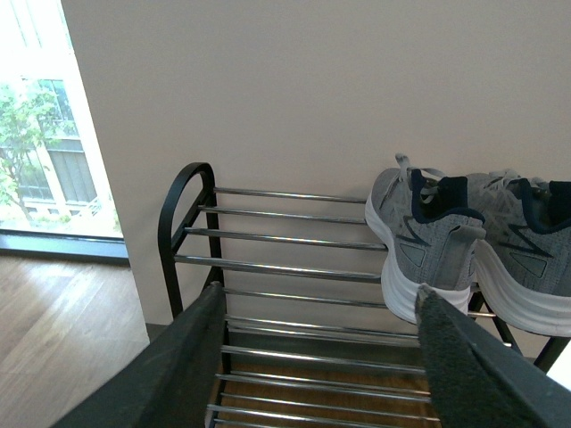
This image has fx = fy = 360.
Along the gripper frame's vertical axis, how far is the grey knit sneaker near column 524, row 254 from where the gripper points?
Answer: Down: 121 mm.
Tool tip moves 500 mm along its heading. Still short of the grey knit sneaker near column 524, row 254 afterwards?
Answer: No.
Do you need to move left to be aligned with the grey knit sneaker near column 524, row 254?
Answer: No.
